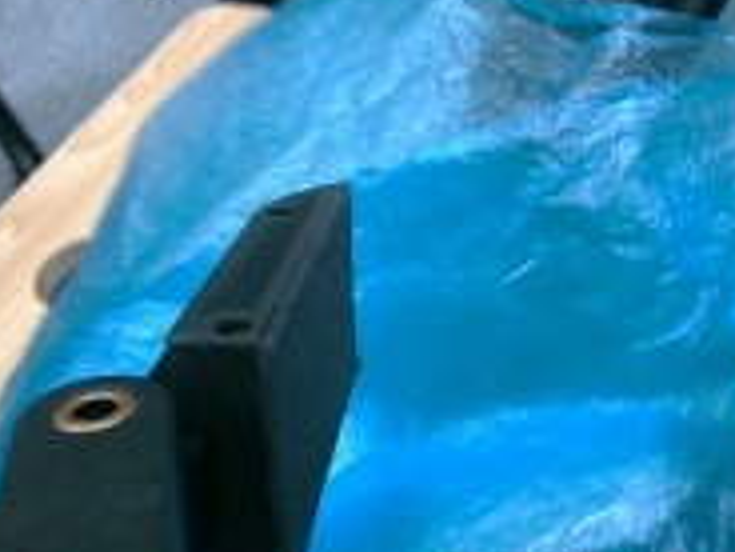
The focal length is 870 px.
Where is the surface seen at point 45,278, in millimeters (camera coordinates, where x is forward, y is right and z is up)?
(510, -177, 0)

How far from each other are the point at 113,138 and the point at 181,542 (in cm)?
55.3

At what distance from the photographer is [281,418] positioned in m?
0.072

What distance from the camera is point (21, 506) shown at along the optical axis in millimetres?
60

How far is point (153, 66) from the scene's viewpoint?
0.623 meters

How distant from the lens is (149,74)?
616 mm

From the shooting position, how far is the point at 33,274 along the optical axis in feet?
1.690

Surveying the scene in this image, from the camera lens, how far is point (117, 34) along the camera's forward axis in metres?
1.791

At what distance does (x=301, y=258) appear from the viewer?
0.083 m

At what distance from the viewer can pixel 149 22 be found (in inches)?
70.71

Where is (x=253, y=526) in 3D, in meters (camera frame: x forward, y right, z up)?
(0.073, -0.009, -0.020)

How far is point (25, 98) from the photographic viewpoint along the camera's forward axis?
5.607ft

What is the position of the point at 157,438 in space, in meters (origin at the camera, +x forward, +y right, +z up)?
(0.066, -0.015, -0.012)
